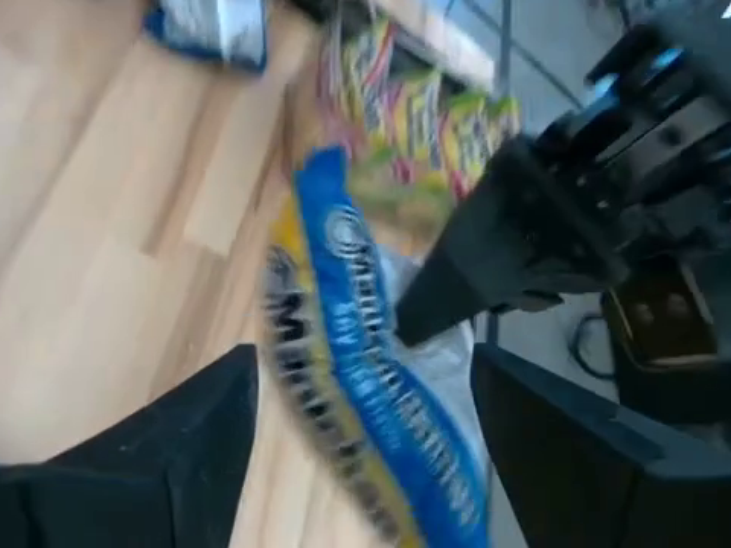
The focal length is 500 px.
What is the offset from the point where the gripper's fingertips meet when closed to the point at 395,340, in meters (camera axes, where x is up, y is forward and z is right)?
(-0.004, 0.067, 0.009)

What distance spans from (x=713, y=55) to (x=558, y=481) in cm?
12.2

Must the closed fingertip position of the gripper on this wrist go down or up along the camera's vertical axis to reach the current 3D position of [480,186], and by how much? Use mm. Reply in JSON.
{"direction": "up", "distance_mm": 52}

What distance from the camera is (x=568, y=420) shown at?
0.074 meters

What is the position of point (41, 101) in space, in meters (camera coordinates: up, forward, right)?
(0.124, 0.334, -0.233)

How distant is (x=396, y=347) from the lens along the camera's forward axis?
0.171m

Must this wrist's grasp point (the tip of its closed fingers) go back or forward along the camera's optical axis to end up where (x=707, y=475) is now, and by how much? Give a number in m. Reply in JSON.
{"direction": "back", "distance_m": 0.053}

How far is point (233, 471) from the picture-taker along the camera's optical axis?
0.276 ft

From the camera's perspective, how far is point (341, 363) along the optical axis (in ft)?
0.506

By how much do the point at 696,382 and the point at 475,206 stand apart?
2.382 metres

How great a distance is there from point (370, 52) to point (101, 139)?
232 millimetres

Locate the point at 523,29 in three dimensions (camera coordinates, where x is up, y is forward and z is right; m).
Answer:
(1.400, 2.905, 0.896)

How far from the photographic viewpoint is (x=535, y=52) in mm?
2909

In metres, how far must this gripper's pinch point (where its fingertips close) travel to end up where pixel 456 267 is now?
0.088

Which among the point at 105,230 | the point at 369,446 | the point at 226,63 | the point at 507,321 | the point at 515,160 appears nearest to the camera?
the point at 369,446

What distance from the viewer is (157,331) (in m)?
0.342

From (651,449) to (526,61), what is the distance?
3102mm

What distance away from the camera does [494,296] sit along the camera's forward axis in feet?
0.620

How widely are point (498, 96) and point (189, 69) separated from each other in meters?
0.318

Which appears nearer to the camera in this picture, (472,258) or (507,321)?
(472,258)

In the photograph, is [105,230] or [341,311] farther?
[105,230]

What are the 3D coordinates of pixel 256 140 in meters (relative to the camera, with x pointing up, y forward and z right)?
(0.122, 0.444, -0.100)

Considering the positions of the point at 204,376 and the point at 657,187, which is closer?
the point at 204,376

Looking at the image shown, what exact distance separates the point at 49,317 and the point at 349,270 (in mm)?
244

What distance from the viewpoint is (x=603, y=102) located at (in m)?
0.166

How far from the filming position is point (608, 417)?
0.074 meters

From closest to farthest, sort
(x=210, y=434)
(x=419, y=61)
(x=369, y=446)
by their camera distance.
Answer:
(x=210, y=434), (x=369, y=446), (x=419, y=61)
